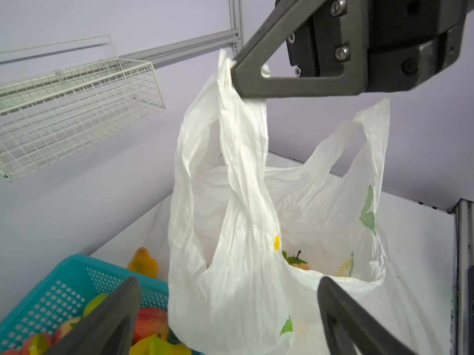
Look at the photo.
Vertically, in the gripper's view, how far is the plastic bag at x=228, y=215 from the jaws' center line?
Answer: Up 0.009 metres
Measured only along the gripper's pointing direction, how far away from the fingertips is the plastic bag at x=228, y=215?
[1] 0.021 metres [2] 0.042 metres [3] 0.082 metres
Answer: 2
